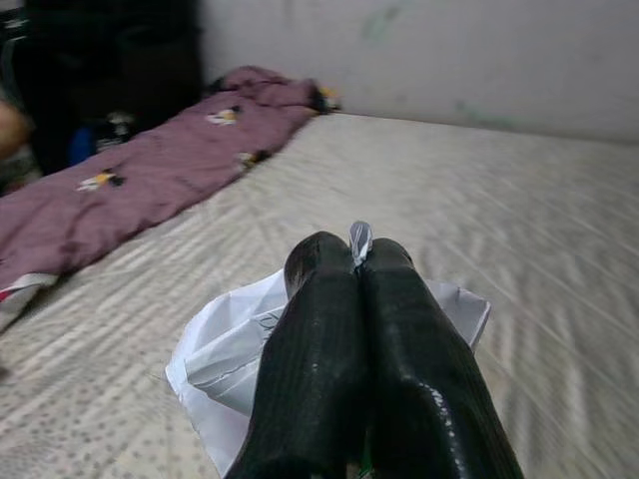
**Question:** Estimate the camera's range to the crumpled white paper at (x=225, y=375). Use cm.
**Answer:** It's roughly 9.3 centimeters from the lens.

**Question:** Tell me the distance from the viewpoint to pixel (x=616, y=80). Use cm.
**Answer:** I'd say 99.6 centimeters.

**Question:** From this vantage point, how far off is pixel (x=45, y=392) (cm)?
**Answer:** Roughly 47.5 centimeters.

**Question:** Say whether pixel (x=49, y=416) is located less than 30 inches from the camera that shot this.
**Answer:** yes

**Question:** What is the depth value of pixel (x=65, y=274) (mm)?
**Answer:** 657 millimeters from the camera.

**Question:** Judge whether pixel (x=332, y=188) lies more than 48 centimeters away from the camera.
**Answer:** yes

